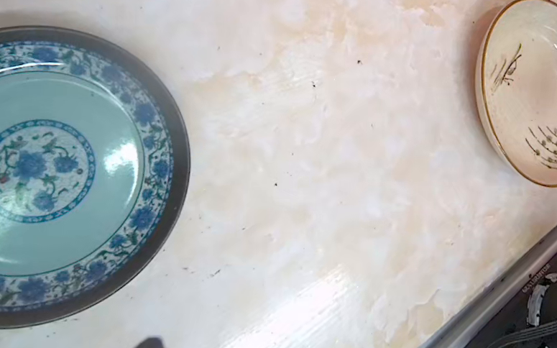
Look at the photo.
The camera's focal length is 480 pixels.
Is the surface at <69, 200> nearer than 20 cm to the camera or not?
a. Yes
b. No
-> b.
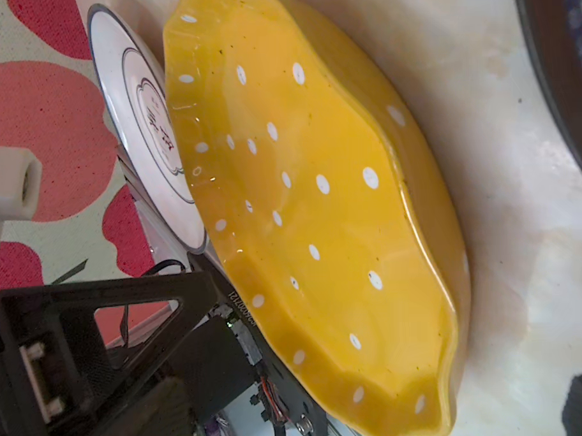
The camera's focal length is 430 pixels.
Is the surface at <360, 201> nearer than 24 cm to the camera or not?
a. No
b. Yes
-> b.
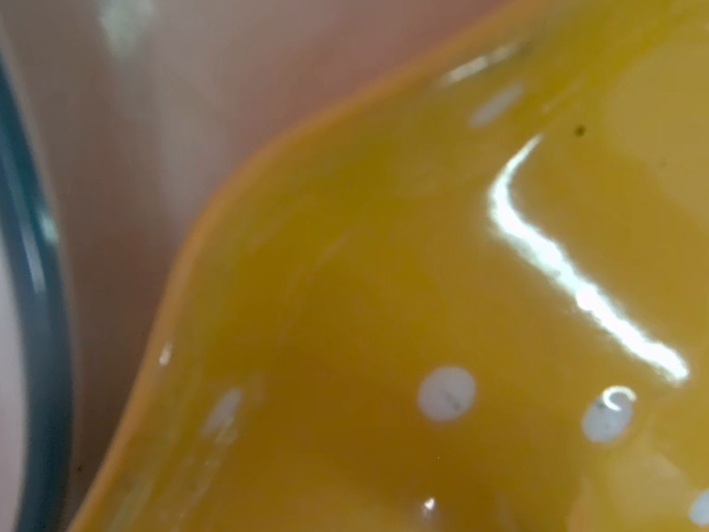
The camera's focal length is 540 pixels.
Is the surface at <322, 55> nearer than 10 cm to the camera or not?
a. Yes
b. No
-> a.
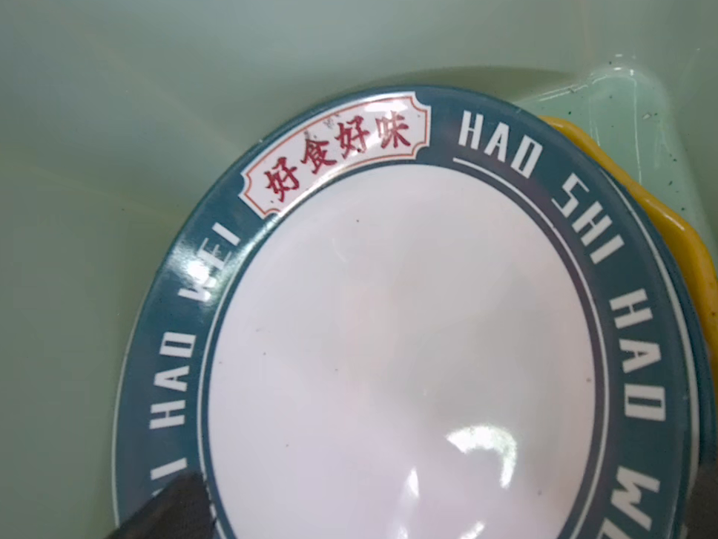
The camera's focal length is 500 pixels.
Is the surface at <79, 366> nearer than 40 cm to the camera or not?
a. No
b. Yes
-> b.
